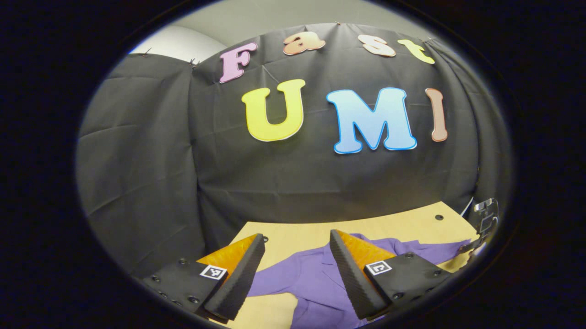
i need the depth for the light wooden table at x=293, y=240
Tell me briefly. I'd say 58.0 cm.
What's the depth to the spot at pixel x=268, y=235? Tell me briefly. About 63.3 cm.
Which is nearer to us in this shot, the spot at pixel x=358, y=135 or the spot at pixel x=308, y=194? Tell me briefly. It looks like the spot at pixel x=358, y=135 is nearer.
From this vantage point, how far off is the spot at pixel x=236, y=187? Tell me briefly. Looks like 79.9 cm.
